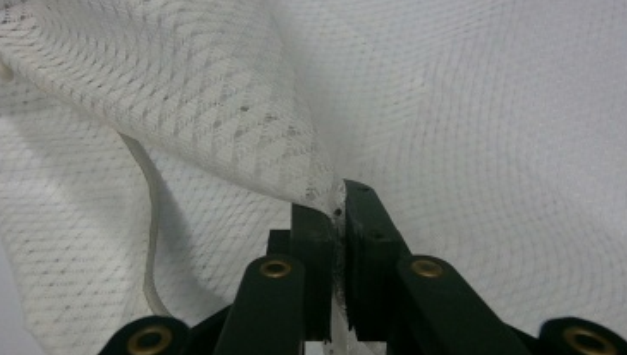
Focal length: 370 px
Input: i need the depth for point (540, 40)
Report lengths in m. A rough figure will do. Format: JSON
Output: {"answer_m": 0.23}
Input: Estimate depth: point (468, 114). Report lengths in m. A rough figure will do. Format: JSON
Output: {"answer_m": 0.22}
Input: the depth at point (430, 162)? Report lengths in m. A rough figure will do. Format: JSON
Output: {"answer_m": 0.21}
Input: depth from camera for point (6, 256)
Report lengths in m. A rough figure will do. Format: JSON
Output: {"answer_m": 0.18}
